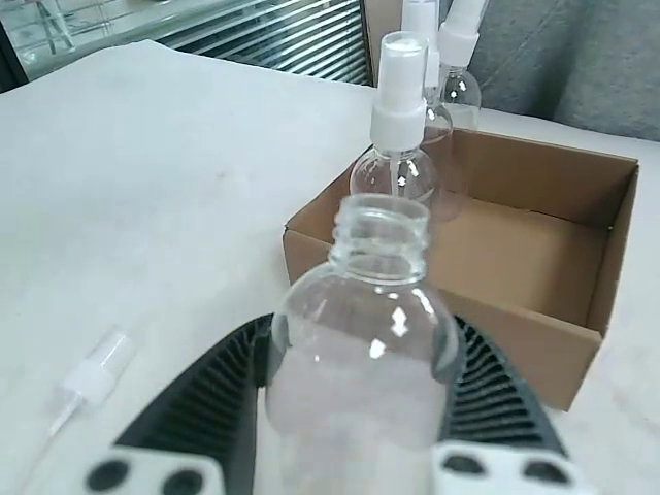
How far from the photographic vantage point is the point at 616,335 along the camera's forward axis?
0.246 meters

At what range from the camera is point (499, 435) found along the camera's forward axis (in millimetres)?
83

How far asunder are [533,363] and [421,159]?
105mm

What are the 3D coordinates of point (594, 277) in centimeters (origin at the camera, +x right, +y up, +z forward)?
(15.9, -2.1, 27.6)

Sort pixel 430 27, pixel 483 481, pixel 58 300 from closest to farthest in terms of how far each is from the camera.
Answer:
1. pixel 483 481
2. pixel 430 27
3. pixel 58 300

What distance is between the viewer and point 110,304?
11.94 inches

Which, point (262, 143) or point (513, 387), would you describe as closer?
point (513, 387)

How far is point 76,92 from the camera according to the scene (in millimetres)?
601

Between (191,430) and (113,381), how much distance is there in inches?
7.62

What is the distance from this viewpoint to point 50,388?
10.09 inches

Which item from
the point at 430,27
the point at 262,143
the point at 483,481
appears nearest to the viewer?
the point at 483,481

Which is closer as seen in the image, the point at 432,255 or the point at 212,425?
the point at 212,425

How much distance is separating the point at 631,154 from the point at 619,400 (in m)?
0.240

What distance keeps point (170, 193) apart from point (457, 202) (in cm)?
23.5

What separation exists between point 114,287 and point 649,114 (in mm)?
433

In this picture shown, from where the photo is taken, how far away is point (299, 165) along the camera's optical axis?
411mm

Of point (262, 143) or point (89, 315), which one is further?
point (262, 143)

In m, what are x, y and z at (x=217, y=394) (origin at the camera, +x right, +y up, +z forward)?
(-0.022, -0.031, 0.096)

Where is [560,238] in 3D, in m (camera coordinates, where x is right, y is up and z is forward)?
(0.152, 0.003, 0.303)

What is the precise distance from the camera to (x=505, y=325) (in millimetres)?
200

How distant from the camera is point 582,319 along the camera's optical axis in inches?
10.07

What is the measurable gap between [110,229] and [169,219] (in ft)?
0.149

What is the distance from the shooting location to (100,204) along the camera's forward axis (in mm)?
394
